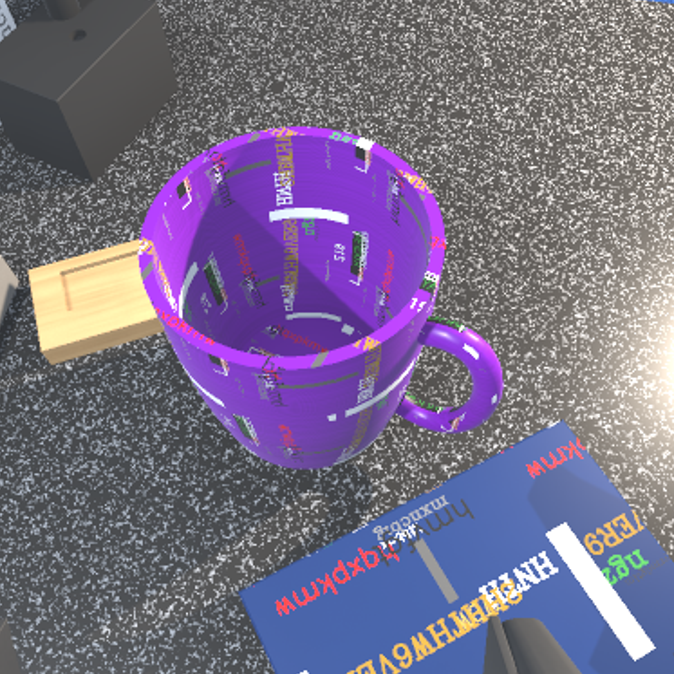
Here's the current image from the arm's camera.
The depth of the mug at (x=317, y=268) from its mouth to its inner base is 10 cm.
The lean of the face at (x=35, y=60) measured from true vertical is 90 deg.
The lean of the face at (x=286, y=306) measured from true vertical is 10 deg.
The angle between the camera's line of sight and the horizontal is 58 deg.
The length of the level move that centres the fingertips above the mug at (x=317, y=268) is 13 cm.
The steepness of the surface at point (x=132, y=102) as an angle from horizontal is 90 deg.
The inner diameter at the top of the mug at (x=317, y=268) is 9 cm.
